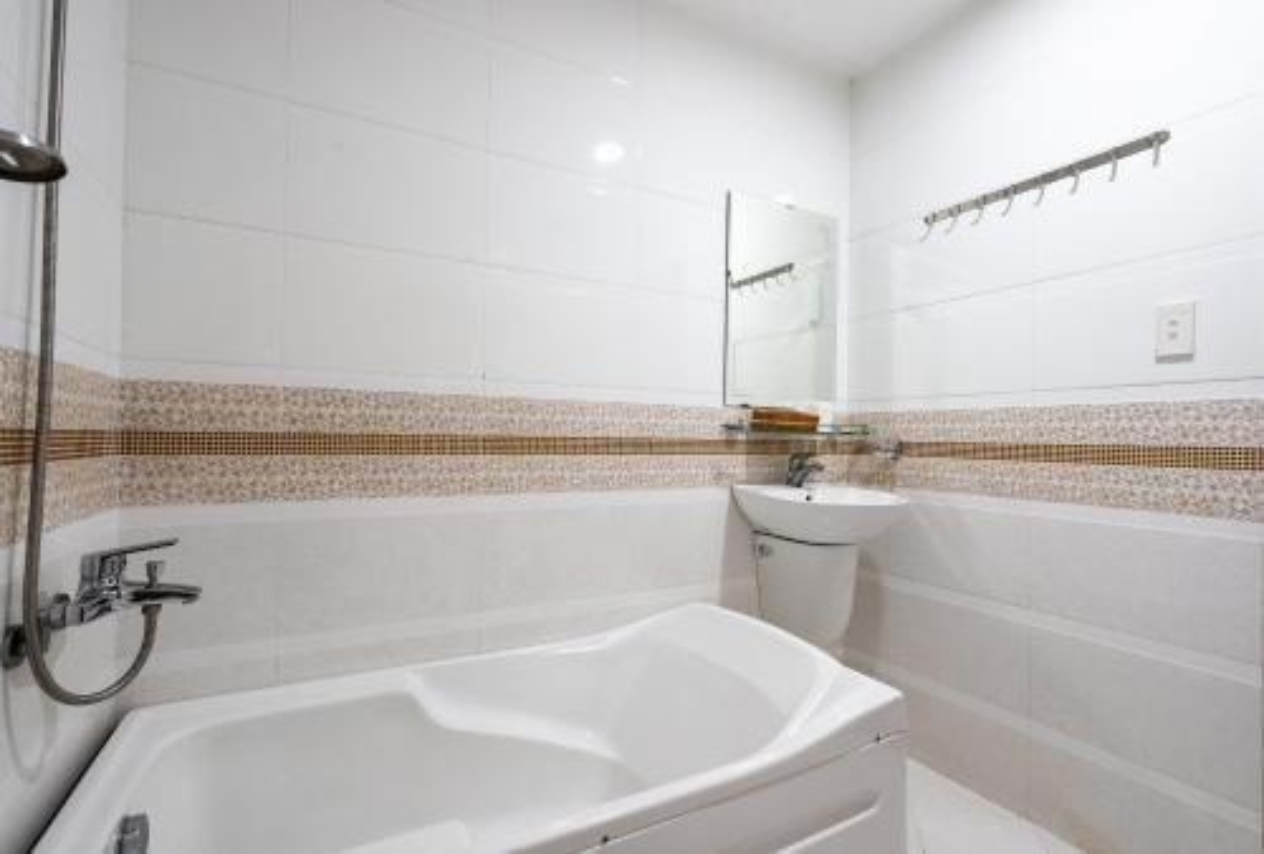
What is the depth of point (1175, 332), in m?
1.370
